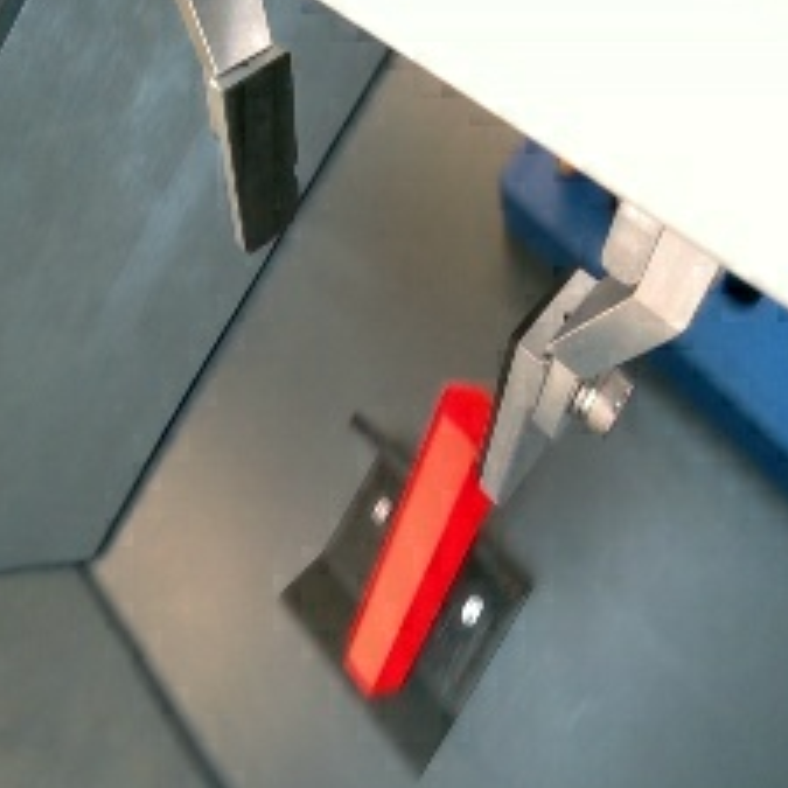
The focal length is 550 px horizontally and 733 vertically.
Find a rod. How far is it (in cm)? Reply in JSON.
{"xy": [429, 541], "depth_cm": 27.3}
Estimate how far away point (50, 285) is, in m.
0.401
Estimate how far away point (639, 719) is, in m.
0.312
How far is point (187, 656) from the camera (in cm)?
41.7
